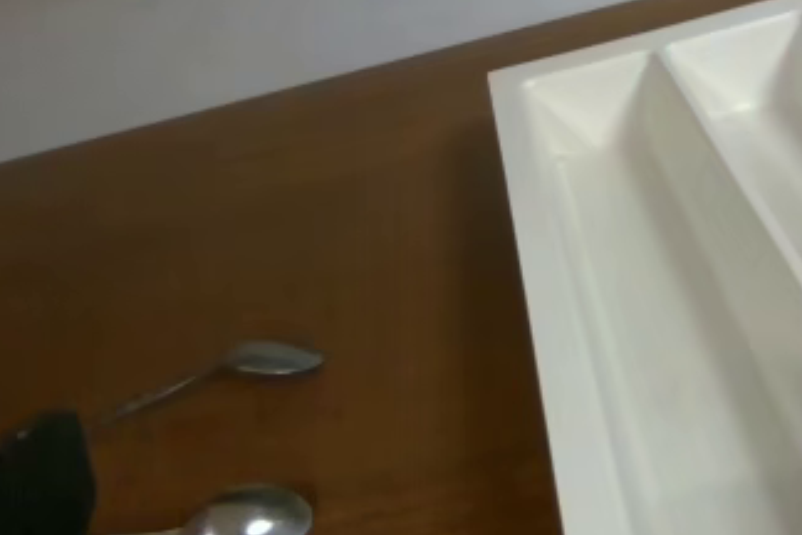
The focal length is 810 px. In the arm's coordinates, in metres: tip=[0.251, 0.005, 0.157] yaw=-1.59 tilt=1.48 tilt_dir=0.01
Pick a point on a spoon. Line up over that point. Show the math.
Spoon: at (251, 528)
Where the gripper would land: below the image
Gap right in the image ≈ -0.120 m
Gap up in the image ≈ 0.109 m
Image right, in the arm's axes = (cos(yaw), sin(yaw)) = (cos(-1.59), sin(-1.59)) = (-0.019, -1.000)
Image up, in the arm's axes = (-sin(yaw), cos(yaw)) = (1.000, -0.019)
Move = gap right × image right + gap up × image up = -0.120 × (-0.019, -1.000) + 0.109 × (1.000, -0.019) = (0.111, 0.118) m
New position = tip + move = (0.251, 0.005) + (0.111, 0.118) = (0.362, 0.123) m
Length of the move = √(0.111² + 0.118²) = 0.162 m
Lined up already (within 0.02 m)? 0.162 ≥ 0.02, so no
